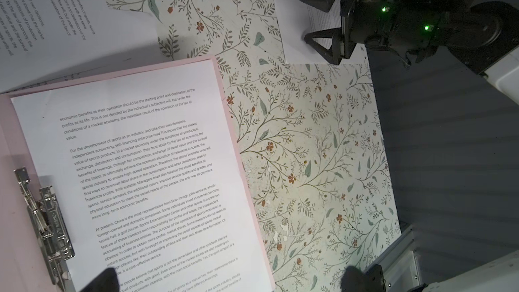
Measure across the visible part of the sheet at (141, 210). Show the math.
Physical span ≈ 20.9 cm
Edge pixels: (68, 230), (245, 183)
Apparent span = sqrt((245 - 68)^2 + (230 - 183)^2) = 183 px
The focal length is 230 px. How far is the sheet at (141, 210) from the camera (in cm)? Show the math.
Distance from the camera = focal length * physical span / apparent span = 230 * 20.9 / 183 = 26.3 cm
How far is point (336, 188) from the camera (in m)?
0.496
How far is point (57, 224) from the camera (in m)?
0.238
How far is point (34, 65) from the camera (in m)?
0.242
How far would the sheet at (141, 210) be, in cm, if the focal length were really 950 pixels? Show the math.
Distance from the camera = focal length * physical span / apparent span = 950 * 20.9 / 183 = 108.5 cm
